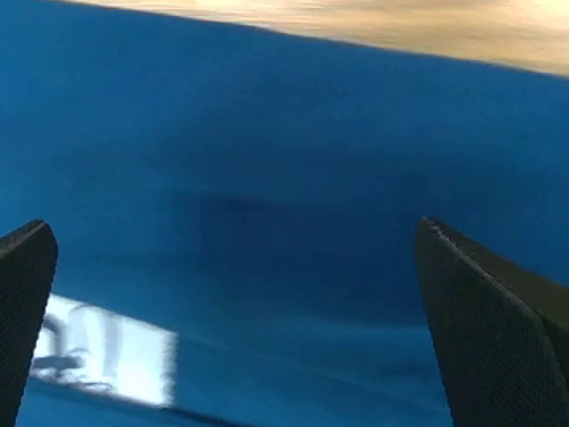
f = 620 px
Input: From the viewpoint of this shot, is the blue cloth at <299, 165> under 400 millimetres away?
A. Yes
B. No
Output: A
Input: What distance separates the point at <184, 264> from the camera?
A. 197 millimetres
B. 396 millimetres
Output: A
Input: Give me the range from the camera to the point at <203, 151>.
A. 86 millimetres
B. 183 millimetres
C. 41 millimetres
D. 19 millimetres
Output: B
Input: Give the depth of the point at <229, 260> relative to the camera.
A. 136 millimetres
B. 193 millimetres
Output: B
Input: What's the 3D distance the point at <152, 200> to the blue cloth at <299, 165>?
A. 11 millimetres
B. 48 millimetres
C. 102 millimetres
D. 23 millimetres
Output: B
